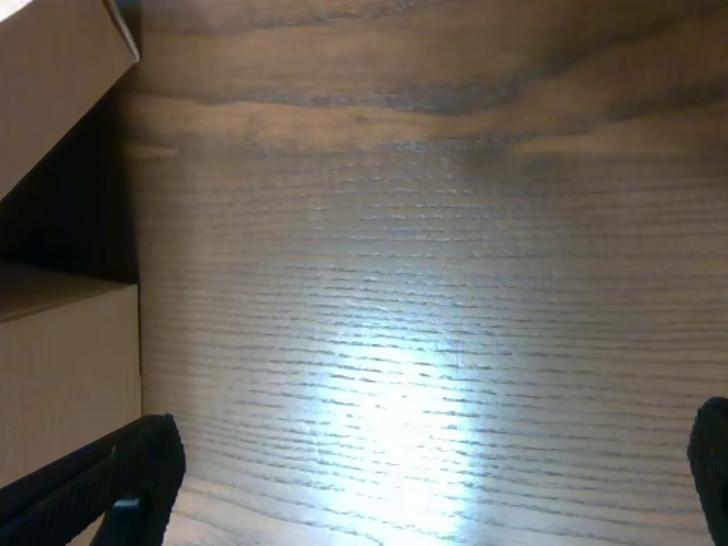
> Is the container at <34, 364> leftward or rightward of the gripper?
Left, I think.
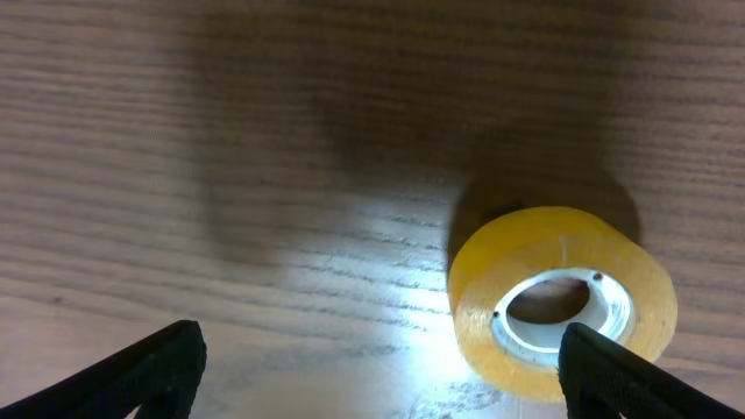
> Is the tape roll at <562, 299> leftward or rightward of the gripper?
Right, I think.
